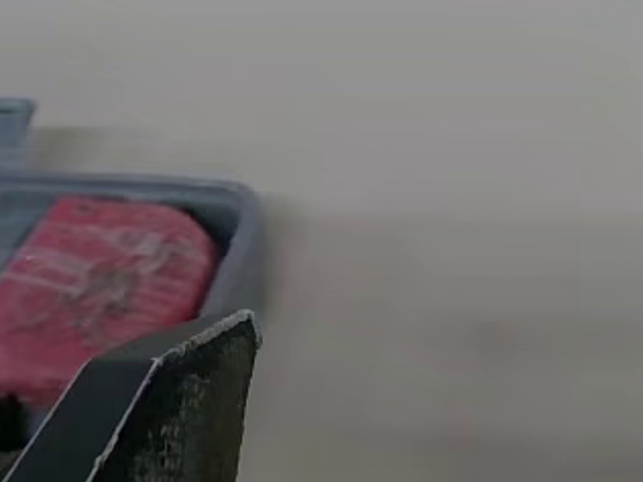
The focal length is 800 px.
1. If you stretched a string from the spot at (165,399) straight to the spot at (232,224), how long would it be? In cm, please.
About 15 centimeters.
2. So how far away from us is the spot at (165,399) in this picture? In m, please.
Maybe 0.07 meters.
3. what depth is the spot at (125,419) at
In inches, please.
The spot at (125,419) sits about 3 inches away.
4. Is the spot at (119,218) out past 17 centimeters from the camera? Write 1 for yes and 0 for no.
1
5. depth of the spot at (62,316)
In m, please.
It's about 0.21 meters away.
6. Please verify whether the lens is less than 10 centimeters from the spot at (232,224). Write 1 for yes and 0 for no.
0
